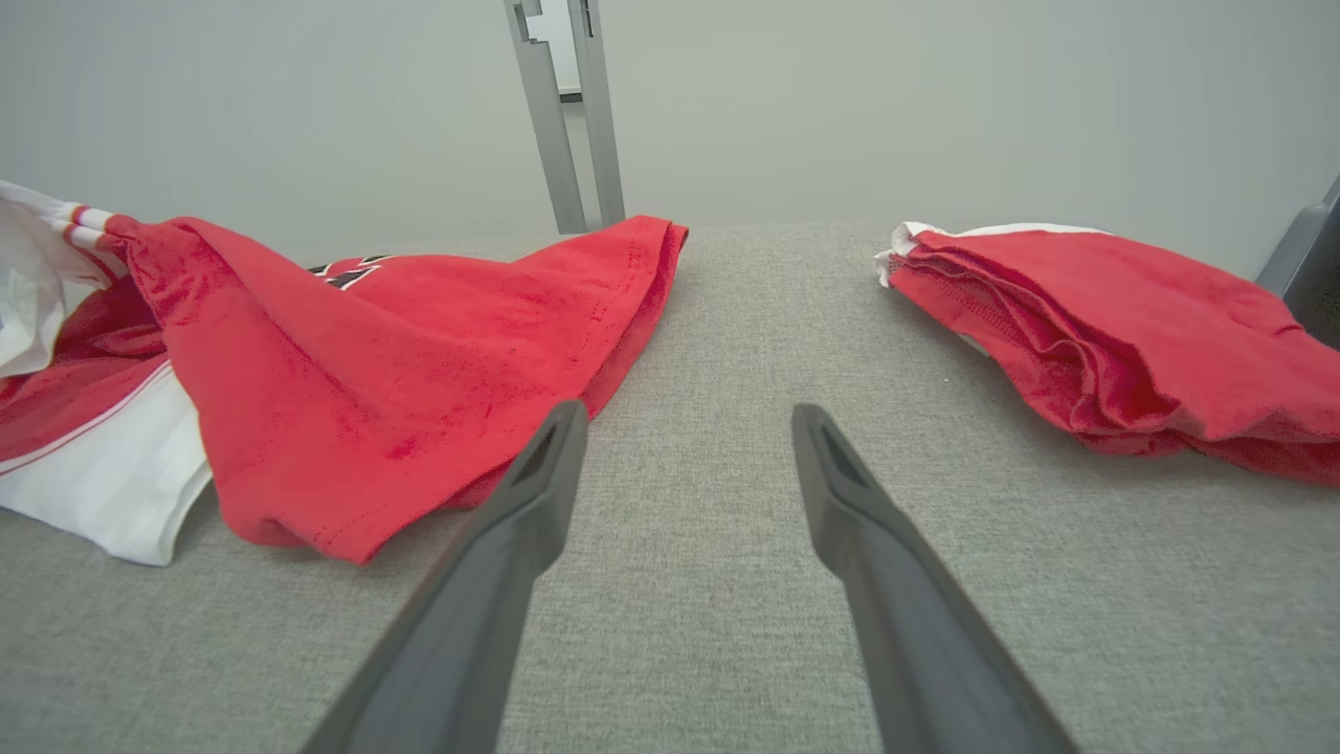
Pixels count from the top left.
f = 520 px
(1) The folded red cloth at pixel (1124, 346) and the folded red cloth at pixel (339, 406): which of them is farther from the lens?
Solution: folded red cloth at pixel (339, 406)
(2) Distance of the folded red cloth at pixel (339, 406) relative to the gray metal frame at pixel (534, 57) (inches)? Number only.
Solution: 20.9
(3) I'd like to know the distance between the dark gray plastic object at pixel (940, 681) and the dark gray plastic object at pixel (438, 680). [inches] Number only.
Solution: 2.2
